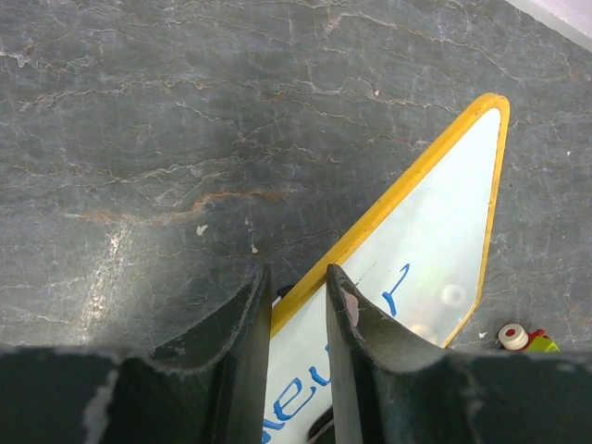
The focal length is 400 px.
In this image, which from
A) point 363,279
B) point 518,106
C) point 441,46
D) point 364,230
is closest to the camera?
point 364,230

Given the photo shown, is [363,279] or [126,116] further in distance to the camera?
[126,116]

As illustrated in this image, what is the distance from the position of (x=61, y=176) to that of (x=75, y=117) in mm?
46

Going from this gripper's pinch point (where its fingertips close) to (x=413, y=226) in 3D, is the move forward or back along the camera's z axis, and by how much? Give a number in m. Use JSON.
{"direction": "forward", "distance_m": 0.029}

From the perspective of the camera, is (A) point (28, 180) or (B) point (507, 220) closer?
(A) point (28, 180)

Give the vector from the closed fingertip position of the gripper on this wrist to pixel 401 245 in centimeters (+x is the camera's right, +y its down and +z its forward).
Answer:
(4.8, -0.8, 3.3)

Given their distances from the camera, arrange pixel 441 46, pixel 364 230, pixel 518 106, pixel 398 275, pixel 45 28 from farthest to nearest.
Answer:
pixel 518 106
pixel 441 46
pixel 45 28
pixel 398 275
pixel 364 230

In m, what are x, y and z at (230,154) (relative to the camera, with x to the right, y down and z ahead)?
(-0.054, -0.057, 0.337)

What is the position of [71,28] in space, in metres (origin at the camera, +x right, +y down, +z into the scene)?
(-0.167, -0.144, 0.299)

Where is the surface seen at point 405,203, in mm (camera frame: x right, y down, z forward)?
(45, -7, 162)

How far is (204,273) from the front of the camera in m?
0.334

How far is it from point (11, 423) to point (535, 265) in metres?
0.504

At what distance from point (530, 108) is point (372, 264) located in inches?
14.60

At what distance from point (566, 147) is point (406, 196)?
40.0 cm

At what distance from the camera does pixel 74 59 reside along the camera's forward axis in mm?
300

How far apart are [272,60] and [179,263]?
189 mm

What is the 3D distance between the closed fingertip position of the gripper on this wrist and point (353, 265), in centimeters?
2.5

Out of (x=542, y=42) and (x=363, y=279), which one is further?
(x=542, y=42)

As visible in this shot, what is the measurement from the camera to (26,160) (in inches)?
11.55

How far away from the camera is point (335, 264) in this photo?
0.145 metres

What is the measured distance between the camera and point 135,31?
1.022 ft

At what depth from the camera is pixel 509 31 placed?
1.375 ft

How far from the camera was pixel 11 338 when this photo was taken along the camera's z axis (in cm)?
29.4

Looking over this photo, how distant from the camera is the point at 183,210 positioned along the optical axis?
32.7cm

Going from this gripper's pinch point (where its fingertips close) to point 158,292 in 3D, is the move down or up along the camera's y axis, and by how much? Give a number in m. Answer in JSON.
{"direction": "down", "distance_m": 0.038}

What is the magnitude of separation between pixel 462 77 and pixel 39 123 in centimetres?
38.1

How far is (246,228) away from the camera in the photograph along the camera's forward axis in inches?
13.51
